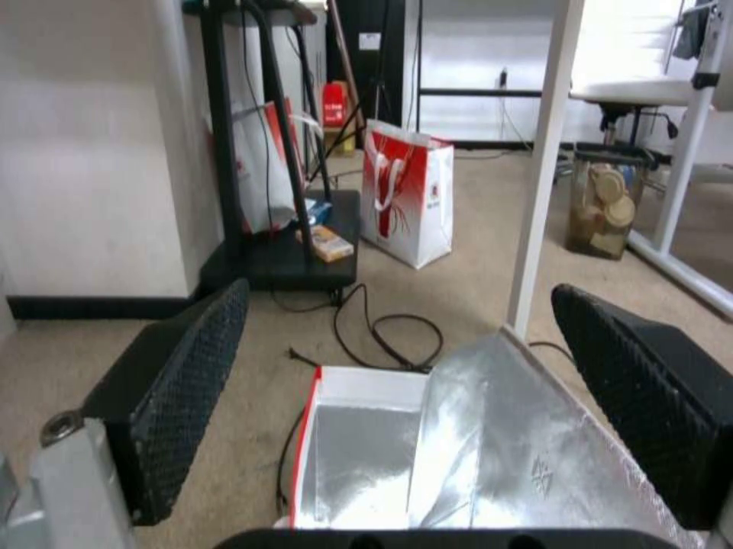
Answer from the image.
Which of the spot at pixel [105, 113] and the spot at pixel [153, 313] is the camera farther from?
the spot at pixel [153, 313]
Which one is more in the foreground, the spot at pixel [20, 441] or the spot at pixel [712, 155]?
the spot at pixel [20, 441]
The spot at pixel [345, 82] to the spot at pixel [153, 313], how far? No need to be exact.
208 cm
